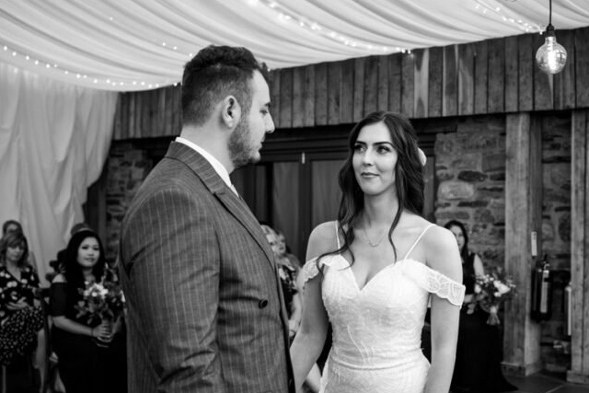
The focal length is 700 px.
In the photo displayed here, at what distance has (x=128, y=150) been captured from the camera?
10498 mm

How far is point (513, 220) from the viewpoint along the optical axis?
6.67 m

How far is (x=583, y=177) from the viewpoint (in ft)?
20.7

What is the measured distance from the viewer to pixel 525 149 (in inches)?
260

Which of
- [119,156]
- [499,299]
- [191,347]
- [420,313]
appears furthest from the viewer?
[119,156]

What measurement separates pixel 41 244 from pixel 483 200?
5.98 metres

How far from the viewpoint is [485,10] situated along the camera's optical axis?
18.5 feet

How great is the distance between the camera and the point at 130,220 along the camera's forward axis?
5.25 feet

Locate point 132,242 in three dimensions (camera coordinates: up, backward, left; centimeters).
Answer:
(-10, -157, 35)

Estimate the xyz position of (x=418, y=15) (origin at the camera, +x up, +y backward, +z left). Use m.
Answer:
(1.52, -5.80, -1.04)

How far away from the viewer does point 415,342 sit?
2358 millimetres

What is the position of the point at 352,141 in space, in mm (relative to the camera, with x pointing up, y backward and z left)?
(199, -2507, -211)

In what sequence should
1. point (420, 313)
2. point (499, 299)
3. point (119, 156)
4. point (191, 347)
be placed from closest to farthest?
point (191, 347), point (420, 313), point (499, 299), point (119, 156)

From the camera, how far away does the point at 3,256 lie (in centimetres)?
673

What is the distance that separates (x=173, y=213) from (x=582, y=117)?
222 inches

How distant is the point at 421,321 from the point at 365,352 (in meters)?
0.22

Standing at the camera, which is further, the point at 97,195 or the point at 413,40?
the point at 97,195

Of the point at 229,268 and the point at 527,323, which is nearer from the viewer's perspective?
the point at 229,268

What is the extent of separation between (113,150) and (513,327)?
660cm

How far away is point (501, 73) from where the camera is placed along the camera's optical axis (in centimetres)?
671

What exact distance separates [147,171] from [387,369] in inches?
328

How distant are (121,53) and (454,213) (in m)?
3.86
